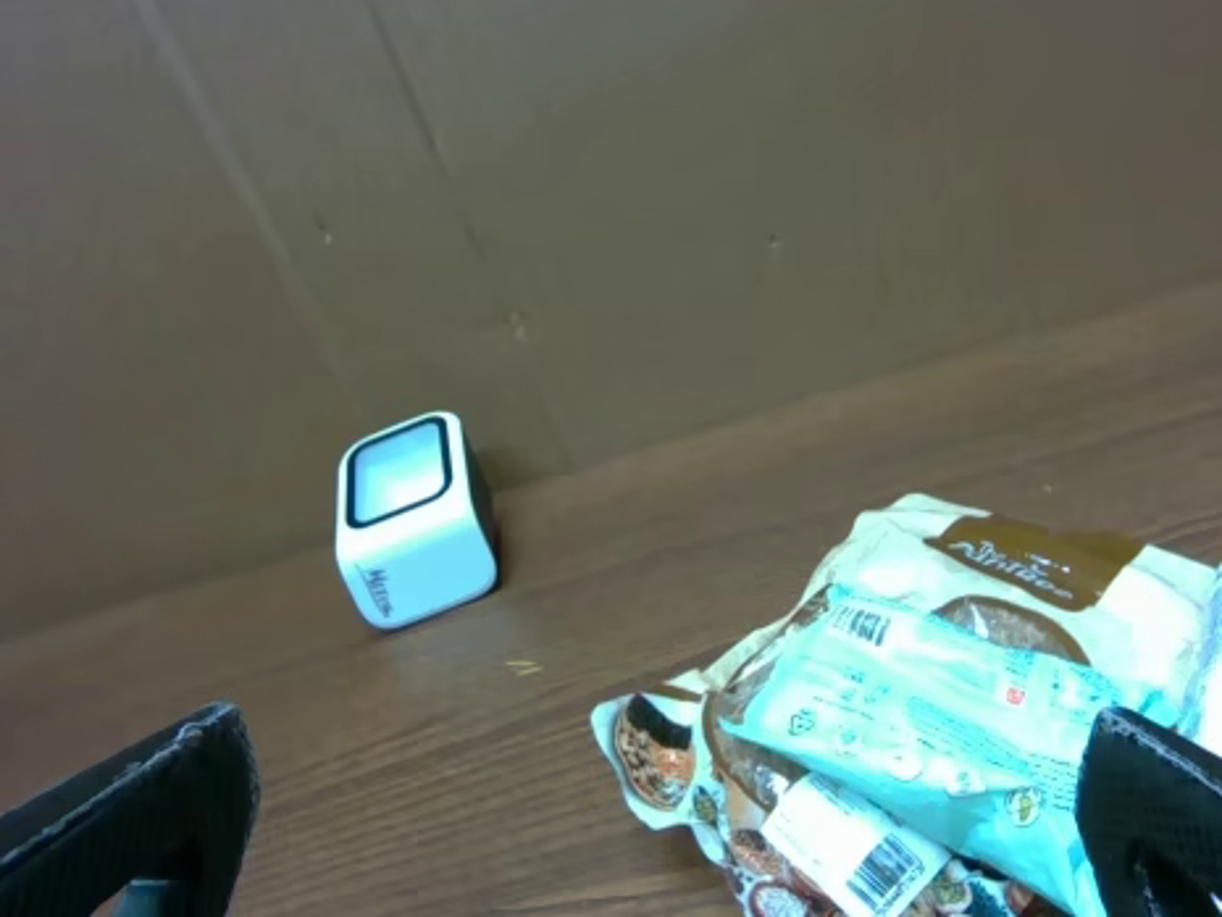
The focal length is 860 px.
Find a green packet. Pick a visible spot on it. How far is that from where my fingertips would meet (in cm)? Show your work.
Where the fingertips would meet: at (660, 753), depth ≈ 9.5 cm
Green packet: at (942, 718), depth ≈ 27.5 cm
Ahead = object depth − fingertip depth = 27.5 − 9.5 = 18.0 cm
Right of the fingertips ≈ 9.1 cm
Down from the fingertips ≈ 5.5 cm
Distance = √(ahead² + right² + down²) = √(18.0² + 9.1² + 5.5²) = 20.9 cm
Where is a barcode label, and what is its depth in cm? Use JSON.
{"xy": [889, 868], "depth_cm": 25.9}
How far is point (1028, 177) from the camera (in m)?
0.551
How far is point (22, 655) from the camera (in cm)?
71.7
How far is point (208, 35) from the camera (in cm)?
54.3
